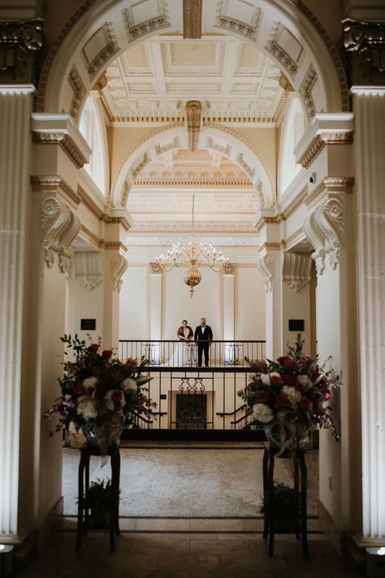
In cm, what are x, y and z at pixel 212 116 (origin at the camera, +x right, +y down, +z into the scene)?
(35, -305, 823)

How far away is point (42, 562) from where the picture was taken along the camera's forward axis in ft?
12.1

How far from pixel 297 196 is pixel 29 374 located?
4.64 m

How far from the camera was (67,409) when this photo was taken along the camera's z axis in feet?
12.5

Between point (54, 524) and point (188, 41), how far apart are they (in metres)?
6.09

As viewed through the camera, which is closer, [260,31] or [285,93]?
[260,31]

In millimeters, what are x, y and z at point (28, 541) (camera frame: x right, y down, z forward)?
(-1314, 2018, 3707)

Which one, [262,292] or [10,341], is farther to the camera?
[262,292]

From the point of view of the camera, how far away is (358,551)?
3568mm

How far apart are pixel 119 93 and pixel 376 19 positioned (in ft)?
15.7

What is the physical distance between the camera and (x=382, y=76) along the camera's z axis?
3.83 m

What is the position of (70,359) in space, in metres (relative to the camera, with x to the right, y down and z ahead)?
(-2.20, 1.27, 8.35)

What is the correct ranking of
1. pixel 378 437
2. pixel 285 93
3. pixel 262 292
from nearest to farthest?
1. pixel 378 437
2. pixel 285 93
3. pixel 262 292

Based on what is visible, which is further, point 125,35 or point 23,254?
point 125,35

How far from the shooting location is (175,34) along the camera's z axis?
6180mm

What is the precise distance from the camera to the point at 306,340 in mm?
7969

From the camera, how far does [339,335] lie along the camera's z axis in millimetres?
3926

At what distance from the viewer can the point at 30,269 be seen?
3.95 m

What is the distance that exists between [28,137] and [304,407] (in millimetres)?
3161

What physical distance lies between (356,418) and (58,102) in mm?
3650

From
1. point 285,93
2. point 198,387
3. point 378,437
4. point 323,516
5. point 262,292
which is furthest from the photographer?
point 262,292

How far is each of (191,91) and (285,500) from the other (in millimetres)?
6213

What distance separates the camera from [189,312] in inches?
631
